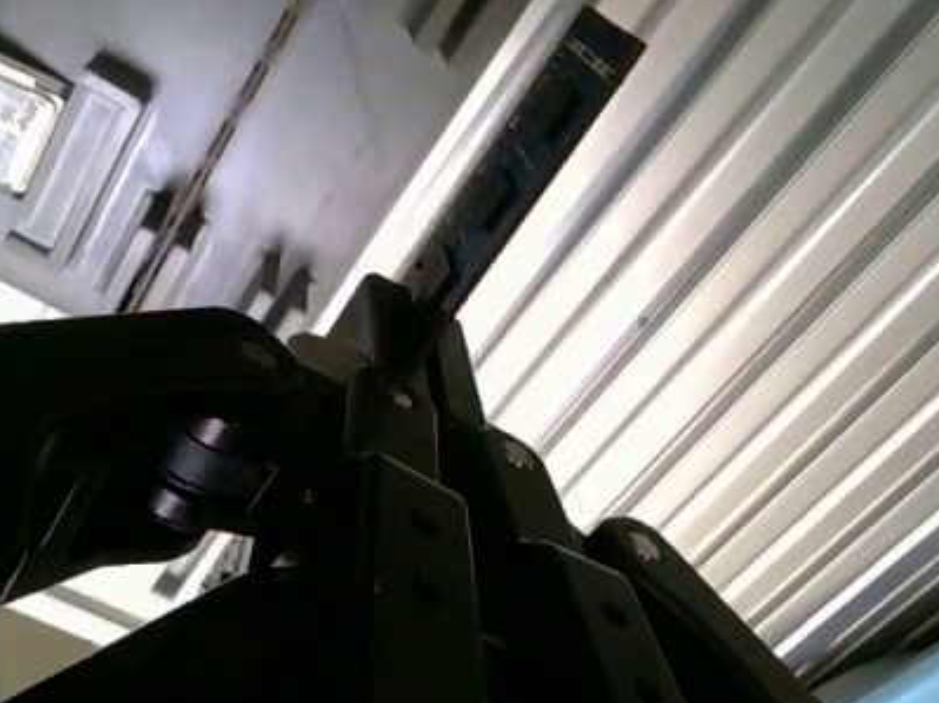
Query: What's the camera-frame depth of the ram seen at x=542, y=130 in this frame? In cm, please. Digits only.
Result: 14
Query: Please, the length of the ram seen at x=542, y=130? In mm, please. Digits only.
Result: 49
